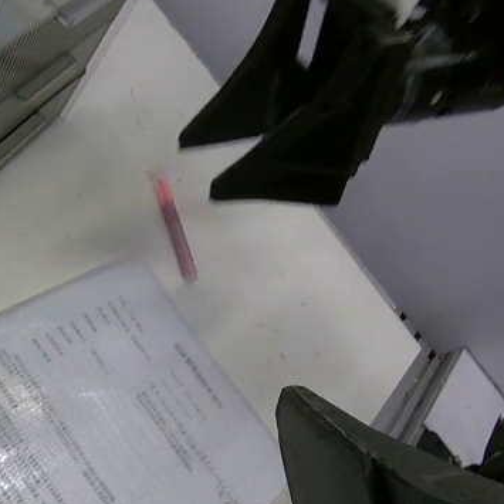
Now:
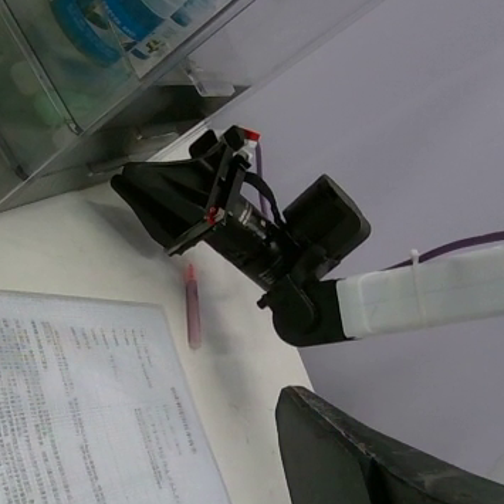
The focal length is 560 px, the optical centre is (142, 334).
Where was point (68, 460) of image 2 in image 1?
[74, 497]
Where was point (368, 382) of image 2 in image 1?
[411, 221]
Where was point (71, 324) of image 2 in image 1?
[33, 336]
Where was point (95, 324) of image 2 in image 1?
[62, 319]
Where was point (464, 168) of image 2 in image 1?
out of view
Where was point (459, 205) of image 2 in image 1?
out of view
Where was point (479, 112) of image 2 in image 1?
out of view
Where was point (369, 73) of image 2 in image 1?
out of view
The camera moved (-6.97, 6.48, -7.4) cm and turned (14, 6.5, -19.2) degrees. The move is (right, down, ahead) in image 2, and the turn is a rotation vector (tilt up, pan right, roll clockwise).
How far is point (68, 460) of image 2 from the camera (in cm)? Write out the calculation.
Same point in image 1: (74, 497)
Lens distortion: small
Without the rotation = (74, 497) rotated by (-14, -6.5, 19.2) degrees = (-83, 616)
Shift in y = 616 - 460 = 156 px
Pixels from centre = 616 - 334 = 282 px
Depth = (focal length * move down - pixels from centre * move ahead) / shift = (560 * 6.48 - 282 * (-7.4)) / 156 = (3628.8 - (-2086.8)) / 156 = 5715.6 / 156 = 36.6 cm
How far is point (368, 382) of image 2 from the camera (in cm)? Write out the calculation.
Same point in image 1: (411, 221)
Lens distortion: small
Without the rotation = (411, 221) rotated by (-14, -6.5, 19.2) degrees = (336, 439)
Shift in y = 439 - 382 = 57 px
Pixels from centre = 439 - 334 = 105 px
Depth = (focal length * move down - pixels from centre * move ahead) / shift = (560 * 6.48 - 105 * (-7.4)) / 57 = (3628.8 - (-777)) / 57 = 4405.8 / 57 = 77.3 cm
